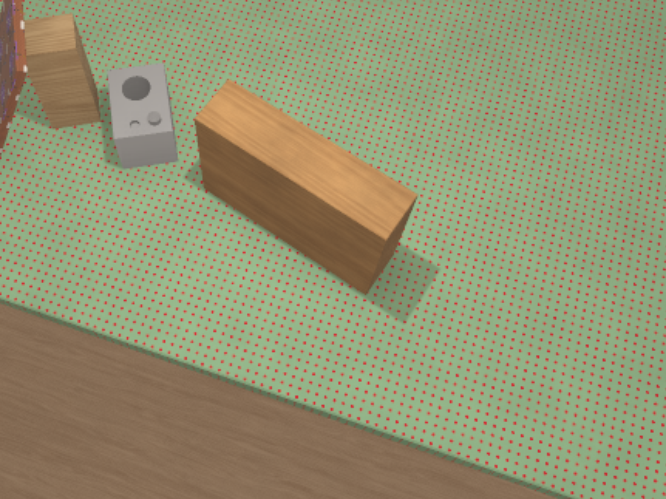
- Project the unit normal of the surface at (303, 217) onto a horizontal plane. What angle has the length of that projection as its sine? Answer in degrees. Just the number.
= 90
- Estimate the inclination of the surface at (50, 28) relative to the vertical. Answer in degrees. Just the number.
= 90
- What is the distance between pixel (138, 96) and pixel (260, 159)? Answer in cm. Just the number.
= 24.7
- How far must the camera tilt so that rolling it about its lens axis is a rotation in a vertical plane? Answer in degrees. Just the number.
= 68
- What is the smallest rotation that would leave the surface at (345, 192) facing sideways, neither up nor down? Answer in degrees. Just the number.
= 90
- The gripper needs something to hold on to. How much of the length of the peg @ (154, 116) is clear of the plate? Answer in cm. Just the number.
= 0.7
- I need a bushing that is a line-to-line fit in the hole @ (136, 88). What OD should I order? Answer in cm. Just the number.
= 3.3
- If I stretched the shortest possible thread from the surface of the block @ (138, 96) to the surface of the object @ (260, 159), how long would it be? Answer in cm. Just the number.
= 4.6
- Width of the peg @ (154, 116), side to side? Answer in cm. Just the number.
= 1.4
